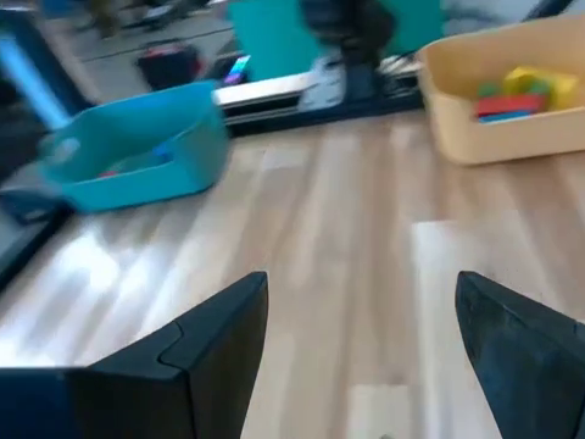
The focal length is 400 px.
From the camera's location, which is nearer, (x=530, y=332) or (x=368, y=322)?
(x=530, y=332)

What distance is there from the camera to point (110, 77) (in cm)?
371.9

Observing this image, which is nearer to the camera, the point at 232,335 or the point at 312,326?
the point at 232,335

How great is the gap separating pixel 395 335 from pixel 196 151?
0.29m

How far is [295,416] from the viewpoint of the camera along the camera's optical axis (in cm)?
24.2

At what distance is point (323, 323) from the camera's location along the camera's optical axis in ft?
0.94

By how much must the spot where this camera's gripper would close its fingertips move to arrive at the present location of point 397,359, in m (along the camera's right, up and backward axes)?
(0.047, -0.070, -0.140)

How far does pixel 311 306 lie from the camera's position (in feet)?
0.99

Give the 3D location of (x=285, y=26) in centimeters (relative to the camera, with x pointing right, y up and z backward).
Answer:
(-2.0, 67.1, -138.1)

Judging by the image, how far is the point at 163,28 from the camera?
4.32m

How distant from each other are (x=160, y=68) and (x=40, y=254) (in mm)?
2940

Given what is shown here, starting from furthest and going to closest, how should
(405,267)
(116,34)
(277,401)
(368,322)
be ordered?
(116,34) → (405,267) → (368,322) → (277,401)

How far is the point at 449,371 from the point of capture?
23.2cm

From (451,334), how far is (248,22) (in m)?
1.44

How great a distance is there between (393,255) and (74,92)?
6.473ft

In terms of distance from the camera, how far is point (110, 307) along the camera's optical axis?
1.206 feet

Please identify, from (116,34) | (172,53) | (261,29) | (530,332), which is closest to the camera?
(530,332)

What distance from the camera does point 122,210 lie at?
1.625 ft

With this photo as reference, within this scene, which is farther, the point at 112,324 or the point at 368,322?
the point at 112,324

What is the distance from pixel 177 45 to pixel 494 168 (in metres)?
3.13

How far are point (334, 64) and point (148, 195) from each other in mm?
333

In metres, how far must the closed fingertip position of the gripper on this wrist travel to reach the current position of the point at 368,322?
0.18

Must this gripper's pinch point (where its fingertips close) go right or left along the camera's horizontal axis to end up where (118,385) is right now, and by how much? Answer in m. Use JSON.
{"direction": "left", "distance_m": 0.039}

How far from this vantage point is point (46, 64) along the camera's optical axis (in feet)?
5.83

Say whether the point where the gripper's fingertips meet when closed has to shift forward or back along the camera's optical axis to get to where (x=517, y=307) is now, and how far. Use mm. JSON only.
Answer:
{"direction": "back", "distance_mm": 30}

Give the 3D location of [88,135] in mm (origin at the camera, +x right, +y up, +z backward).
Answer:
(-266, 110, -545)

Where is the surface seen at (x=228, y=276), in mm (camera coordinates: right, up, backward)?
(-55, -50, -353)
